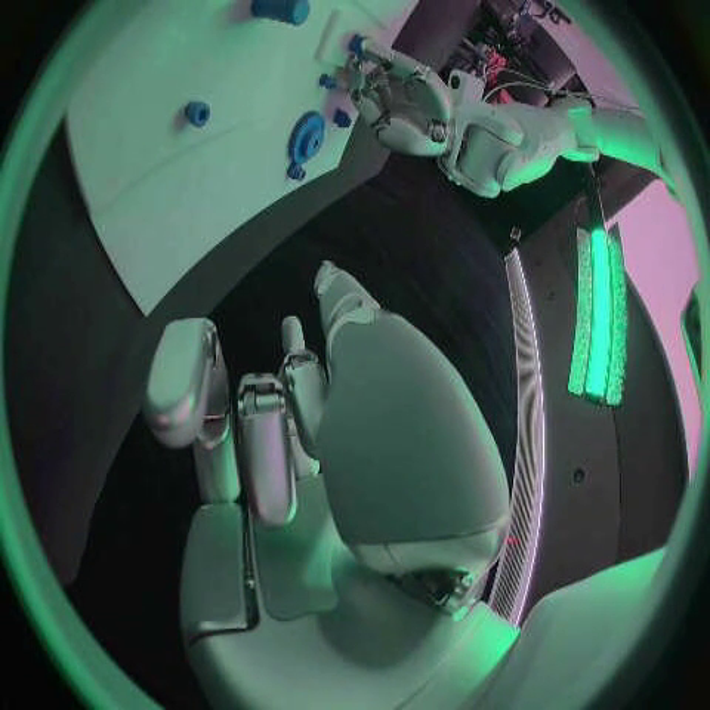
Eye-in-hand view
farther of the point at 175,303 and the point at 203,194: The point at 175,303
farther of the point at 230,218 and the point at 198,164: The point at 230,218
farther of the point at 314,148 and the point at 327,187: The point at 327,187
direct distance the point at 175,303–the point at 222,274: 8.7 centimetres
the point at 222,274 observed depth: 25.3 centimetres
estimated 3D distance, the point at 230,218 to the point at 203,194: 5.9 centimetres
